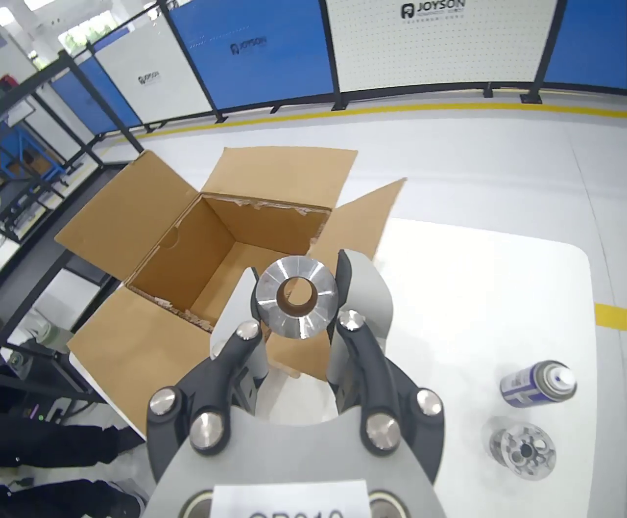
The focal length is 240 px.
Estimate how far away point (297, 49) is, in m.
1.951
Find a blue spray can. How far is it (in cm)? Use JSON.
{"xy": [535, 382], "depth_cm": 24.4}
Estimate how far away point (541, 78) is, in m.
1.502
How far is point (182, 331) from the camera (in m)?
0.307
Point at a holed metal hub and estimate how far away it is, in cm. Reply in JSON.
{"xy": [525, 443], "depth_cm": 24.2}
